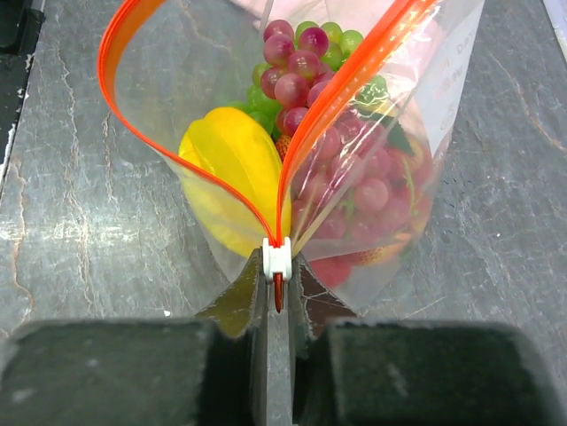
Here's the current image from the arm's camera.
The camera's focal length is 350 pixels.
Need depth of the white slider at <276, 259> from the camera. (in inches) Round it. Leave out the unit.
5

Find the depth of the point at <3, 172>. (in inches) Round it. Leave out the unit.
10

Depth to the yellow fruit at <235, 160>, please. (in inches) Round it. Leave out the unit.
7

I want the one farther from the camera, the point at <360, 336> or the point at <179, 269>.
point at <179, 269>

Give me the depth of the point at <198, 99>. (in inches) Round it. Leave out the unit.
13

